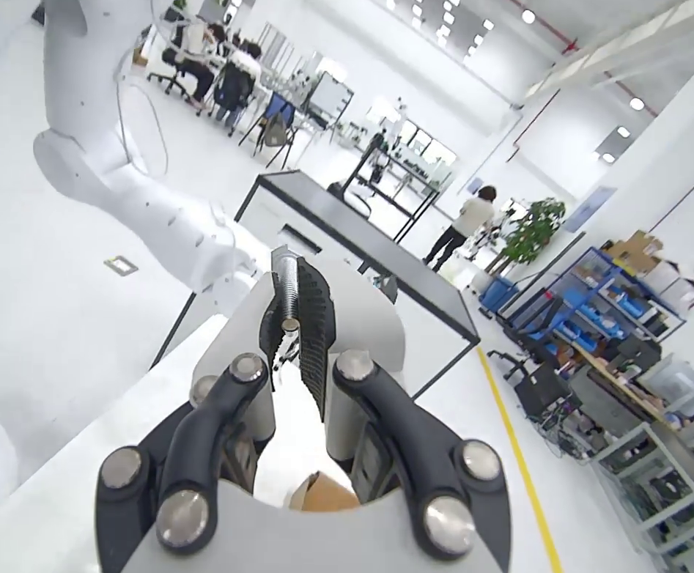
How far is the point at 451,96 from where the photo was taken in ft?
20.984

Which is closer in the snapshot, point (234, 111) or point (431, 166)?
point (234, 111)

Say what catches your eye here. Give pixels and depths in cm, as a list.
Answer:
- small threaded metal screw (287, 283): 12.4 cm

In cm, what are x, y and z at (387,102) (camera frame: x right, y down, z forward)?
(68.2, -340.9, 650.2)

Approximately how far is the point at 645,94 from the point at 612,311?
11.743 ft

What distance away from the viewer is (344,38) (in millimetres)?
6304

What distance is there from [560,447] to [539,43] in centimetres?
636.0

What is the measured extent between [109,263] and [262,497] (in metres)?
1.581

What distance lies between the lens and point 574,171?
20.821 feet

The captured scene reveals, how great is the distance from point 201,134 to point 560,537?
5064 mm

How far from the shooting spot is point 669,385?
3.649 meters

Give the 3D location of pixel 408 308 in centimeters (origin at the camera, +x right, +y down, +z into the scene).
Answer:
(15.9, 6.5, 100.9)

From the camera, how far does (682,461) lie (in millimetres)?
3017

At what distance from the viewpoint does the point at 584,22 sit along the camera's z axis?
526.5 centimetres

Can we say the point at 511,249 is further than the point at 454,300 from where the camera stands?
Yes

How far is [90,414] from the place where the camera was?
1069mm

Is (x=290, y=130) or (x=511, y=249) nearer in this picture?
(x=290, y=130)

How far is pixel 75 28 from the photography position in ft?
1.014
